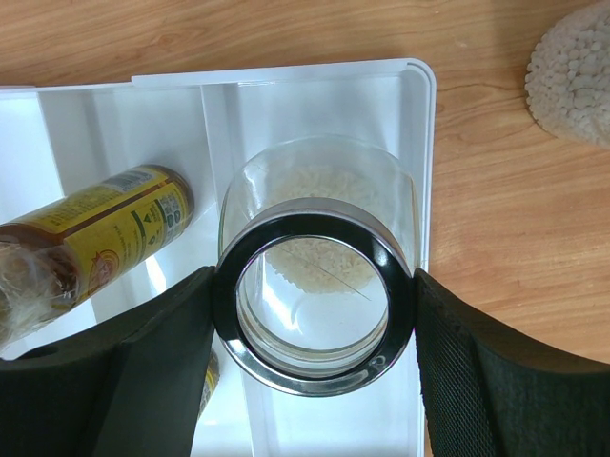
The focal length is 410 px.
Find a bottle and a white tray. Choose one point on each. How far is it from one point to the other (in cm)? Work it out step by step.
Bottle: at (43, 261), depth ≈ 13.0 cm
White tray: at (29, 142), depth ≈ 23.2 cm
Gap in the image plane ≈ 10.0 cm
Depth gap = 23.2 − 13.0 = 10.2 cm
Total distance = √(gap in the image plane² + depth gap²) = √(10.0² + 10.2²) = 14.3 cm
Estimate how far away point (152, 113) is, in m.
0.22
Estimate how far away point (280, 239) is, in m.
0.13
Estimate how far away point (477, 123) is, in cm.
21.9
